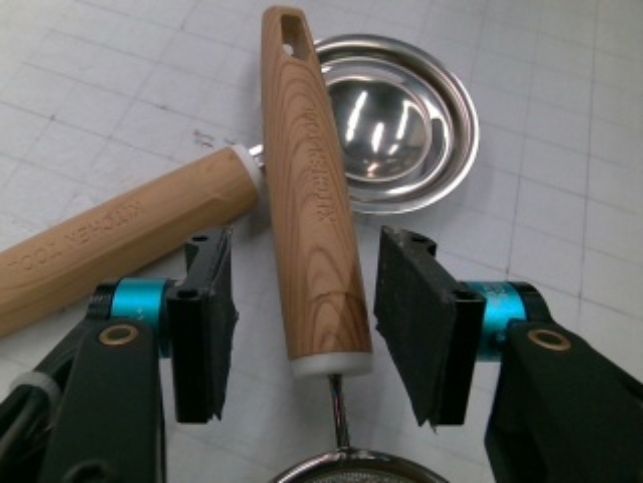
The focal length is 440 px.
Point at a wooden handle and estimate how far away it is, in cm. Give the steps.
Location: (51, 268)
Edge pixels: (31, 238), (64, 305)
Size in the image = sqrt((64 - 31)**2 + (305 - 238)**2) = 75 px
Physical size ~ 2.1 cm
Depth = focal length * physical size / size in the image = 440 * 2.1 / 75 = 12.3 cm
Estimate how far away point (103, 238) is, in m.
0.121
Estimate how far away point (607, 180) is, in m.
0.158
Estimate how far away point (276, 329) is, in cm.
13.1
